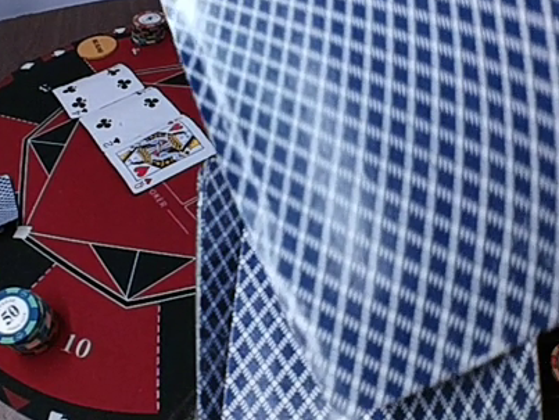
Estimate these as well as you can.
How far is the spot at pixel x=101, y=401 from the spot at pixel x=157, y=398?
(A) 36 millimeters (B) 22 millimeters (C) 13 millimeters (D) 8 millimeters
(A)
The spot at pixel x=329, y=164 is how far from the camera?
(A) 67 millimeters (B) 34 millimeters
(A)
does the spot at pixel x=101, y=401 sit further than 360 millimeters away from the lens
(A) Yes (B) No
(B)
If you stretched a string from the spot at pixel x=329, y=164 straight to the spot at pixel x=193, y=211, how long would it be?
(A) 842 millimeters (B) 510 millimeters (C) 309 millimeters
(C)
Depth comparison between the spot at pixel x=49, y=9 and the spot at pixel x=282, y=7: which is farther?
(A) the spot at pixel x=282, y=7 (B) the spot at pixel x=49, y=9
(B)
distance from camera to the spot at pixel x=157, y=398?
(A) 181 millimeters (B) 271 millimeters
(B)
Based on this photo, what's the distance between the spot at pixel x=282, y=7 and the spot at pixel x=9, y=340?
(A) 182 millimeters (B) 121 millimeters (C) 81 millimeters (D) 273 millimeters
(D)
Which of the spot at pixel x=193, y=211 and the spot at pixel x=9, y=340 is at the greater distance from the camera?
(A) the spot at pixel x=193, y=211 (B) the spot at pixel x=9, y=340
(A)
